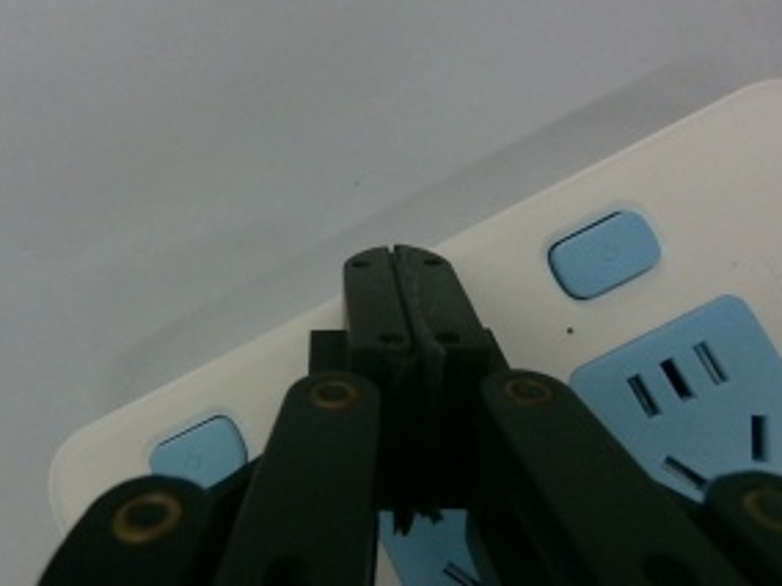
Planning a pinch grasp on the pale blue switch at x=604, y=254: how wide is it? A rough figure will do.

12 mm

Need to know how long the pale blue switch at x=604, y=254 is before moving on. A rough figure will do.

19 mm

please estimate depth for the pale blue switch at x=604, y=254
A rough figure will do.

108 mm

